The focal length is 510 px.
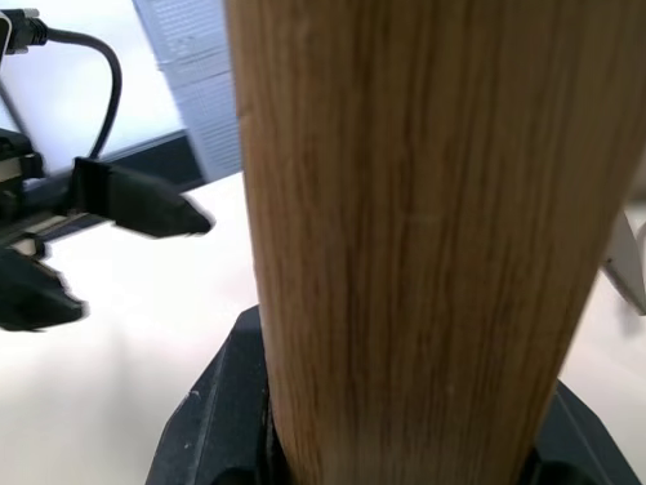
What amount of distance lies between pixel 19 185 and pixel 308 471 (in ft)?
0.627

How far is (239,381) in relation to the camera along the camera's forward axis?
0.067 m

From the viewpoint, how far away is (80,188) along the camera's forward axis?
217 mm

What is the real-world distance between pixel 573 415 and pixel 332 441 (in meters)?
0.033

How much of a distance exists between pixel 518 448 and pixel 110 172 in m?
0.199

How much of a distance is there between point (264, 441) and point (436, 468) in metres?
0.020

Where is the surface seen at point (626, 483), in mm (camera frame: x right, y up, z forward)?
(35, -28, 57)

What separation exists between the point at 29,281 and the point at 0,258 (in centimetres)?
1.1

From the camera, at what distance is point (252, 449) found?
0.186 ft

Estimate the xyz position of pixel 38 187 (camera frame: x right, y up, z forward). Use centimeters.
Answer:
(-11.7, 2.2, 20.6)

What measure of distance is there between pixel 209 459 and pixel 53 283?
0.352ft

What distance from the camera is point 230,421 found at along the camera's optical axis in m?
0.061

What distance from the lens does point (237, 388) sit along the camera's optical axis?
66 millimetres

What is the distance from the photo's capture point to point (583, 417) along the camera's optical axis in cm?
6.6

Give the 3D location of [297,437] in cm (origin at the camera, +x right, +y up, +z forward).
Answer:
(-0.3, -2.2, 5.6)

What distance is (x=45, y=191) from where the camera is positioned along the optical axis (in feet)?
0.681

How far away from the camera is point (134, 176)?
211 millimetres

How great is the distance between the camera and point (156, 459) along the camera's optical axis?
0.059 meters
